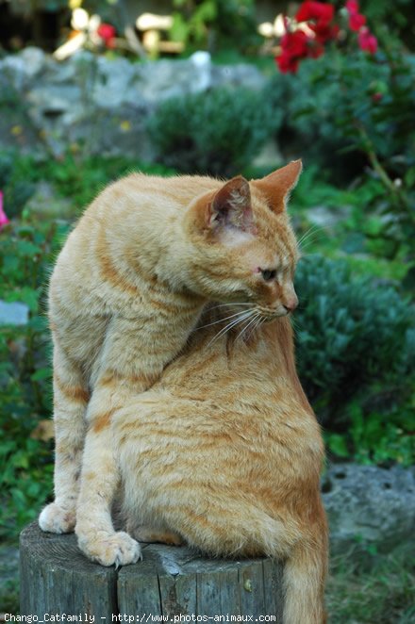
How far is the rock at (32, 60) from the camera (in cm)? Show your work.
Edge pixels: (31, 46), (31, 77)
Physical size ~ 33.6 cm
Apparent size = 77 - 46 = 31 px
Focal length ~ 830 px
Depth = focal length * physical size / apparent size = 830 * 33.6 / 31 = 899.6 cm
